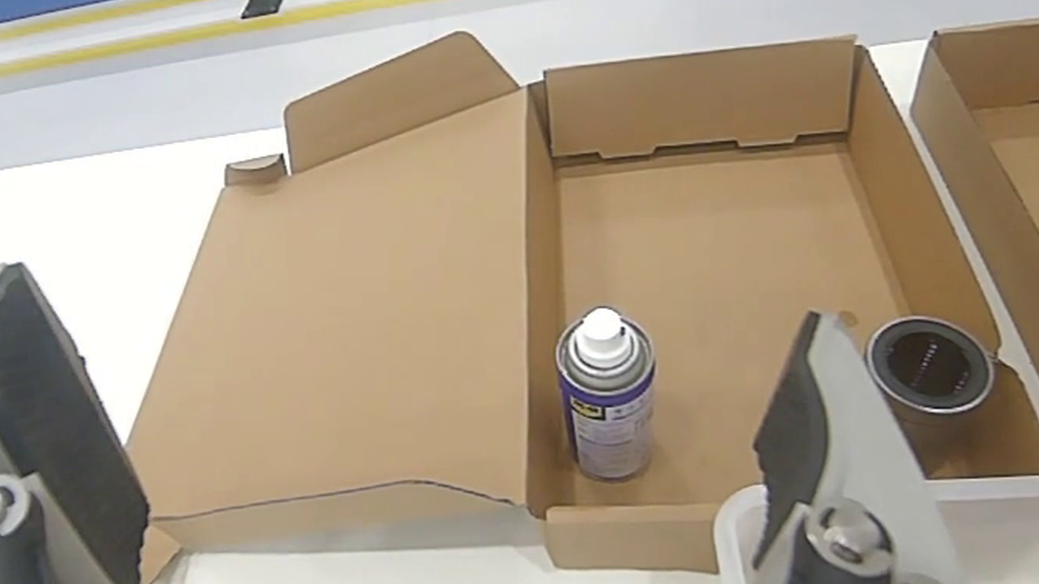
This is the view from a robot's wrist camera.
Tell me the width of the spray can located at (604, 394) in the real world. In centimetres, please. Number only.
4.0
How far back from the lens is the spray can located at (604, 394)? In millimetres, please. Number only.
325
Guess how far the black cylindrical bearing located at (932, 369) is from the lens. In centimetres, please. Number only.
33.0
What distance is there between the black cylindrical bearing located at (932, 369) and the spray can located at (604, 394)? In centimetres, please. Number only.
15.2
